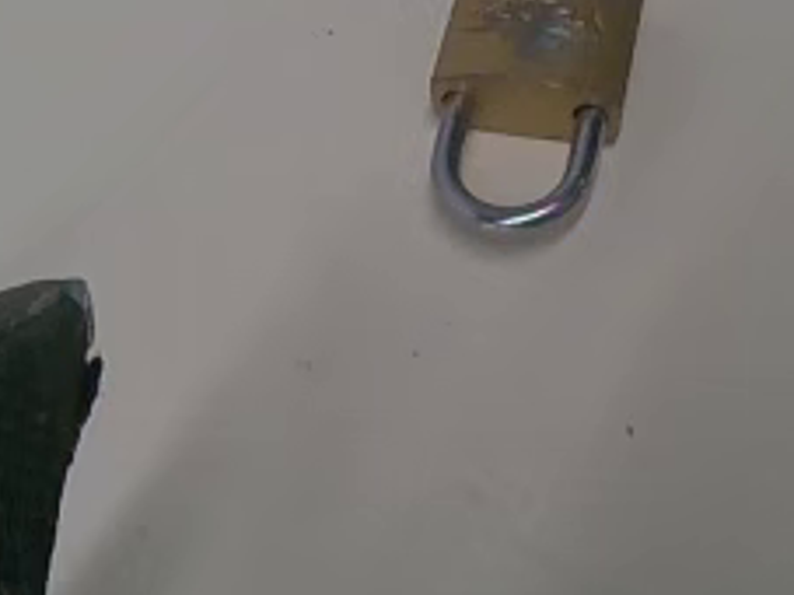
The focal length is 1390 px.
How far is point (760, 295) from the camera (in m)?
0.152
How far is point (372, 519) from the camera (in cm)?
13.9
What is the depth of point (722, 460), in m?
0.140
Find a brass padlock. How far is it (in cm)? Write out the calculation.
Location: (540, 33)
Edge pixels: (441, 39), (625, 85)
Size in the image = sqrt((625 - 441)^2 + (85 - 39)^2) = 190 px
Physical size ≈ 2.3 cm
Depth = focal length * physical size / size in the image = 1390 * 2.3 / 190 = 16.8 cm
